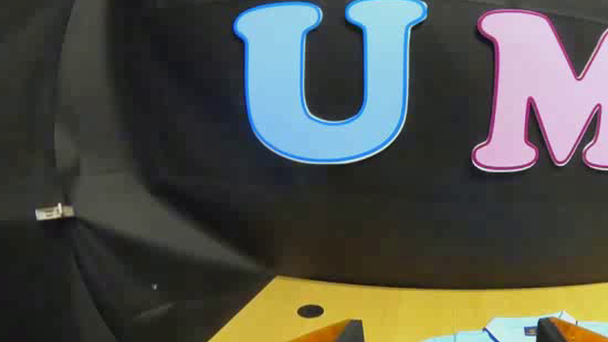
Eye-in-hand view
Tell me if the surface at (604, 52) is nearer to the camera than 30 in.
Yep
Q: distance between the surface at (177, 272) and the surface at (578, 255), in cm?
87.8 cm
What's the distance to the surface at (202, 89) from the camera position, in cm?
66.8 cm
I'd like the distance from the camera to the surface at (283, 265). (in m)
0.756 m
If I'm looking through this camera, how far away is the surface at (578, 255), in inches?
20.9 in
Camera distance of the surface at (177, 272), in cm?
77.4 cm
